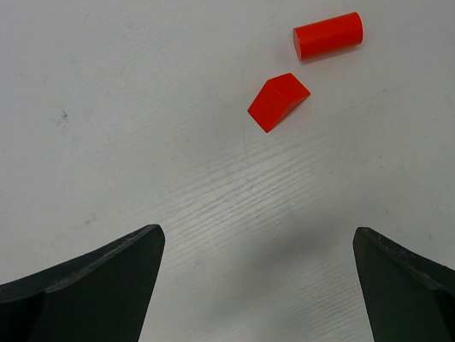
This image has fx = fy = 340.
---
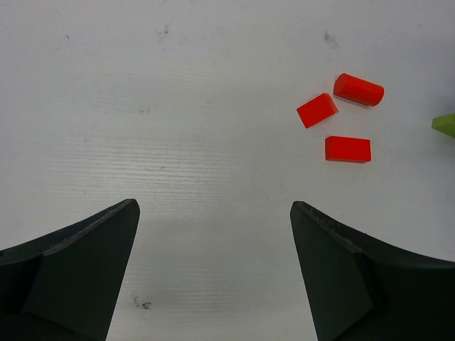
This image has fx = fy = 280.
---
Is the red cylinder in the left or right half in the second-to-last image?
right
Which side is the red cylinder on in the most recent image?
right
